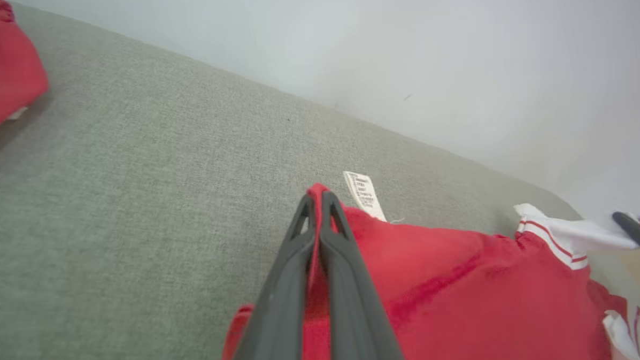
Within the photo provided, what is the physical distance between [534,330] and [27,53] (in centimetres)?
38.6

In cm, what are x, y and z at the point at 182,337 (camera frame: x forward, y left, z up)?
(10.3, 5.6, -6.4)

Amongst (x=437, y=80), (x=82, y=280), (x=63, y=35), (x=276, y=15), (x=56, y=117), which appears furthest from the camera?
(x=437, y=80)

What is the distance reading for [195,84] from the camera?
0.726 ft

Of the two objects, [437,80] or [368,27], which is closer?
[368,27]

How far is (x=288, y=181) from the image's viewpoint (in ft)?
0.612

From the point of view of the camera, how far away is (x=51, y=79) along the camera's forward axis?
0.156 meters

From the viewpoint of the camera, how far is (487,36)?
414 mm

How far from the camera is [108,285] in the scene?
0.335 ft

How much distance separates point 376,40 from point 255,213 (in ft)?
1.176

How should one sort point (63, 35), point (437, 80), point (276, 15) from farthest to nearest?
point (437, 80) > point (276, 15) > point (63, 35)

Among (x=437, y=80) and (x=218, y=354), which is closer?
(x=218, y=354)

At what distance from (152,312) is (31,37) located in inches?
9.25

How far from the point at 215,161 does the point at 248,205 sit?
3.9cm

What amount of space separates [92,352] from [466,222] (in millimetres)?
287

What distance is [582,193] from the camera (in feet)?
2.568

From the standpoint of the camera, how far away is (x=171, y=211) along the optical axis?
0.439 ft

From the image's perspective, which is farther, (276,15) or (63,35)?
(276,15)

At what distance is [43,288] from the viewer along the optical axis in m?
0.091

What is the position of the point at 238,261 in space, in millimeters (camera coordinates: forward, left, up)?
(133, 42, -42)

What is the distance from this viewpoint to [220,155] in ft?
0.569

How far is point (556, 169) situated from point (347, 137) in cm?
71.7

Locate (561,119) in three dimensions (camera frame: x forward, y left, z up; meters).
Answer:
(0.559, -0.524, 0.132)
